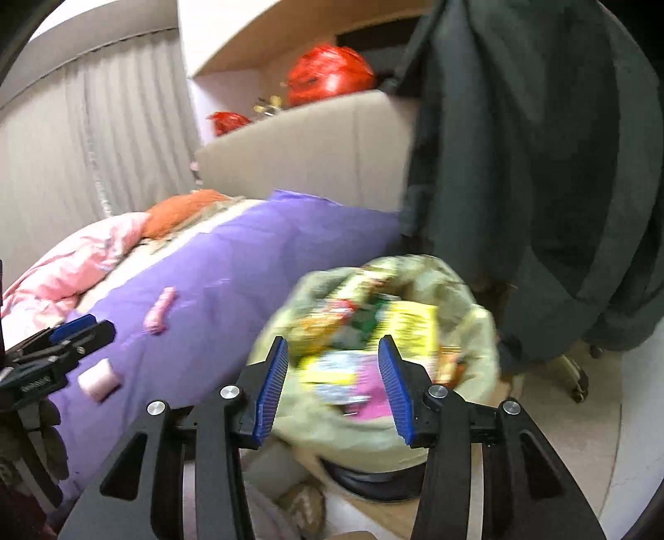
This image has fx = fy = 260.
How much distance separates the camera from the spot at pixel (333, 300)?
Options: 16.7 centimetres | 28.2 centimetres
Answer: 28.2 centimetres
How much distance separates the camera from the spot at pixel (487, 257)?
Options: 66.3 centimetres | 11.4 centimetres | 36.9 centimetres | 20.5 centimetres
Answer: 36.9 centimetres
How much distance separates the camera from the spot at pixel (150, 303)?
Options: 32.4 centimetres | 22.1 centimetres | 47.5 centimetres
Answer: 47.5 centimetres
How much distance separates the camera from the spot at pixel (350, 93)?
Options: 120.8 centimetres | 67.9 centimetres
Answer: 67.9 centimetres
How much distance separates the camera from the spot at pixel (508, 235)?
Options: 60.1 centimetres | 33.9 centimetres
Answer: 33.9 centimetres
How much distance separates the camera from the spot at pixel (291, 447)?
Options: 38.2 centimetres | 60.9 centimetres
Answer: 38.2 centimetres
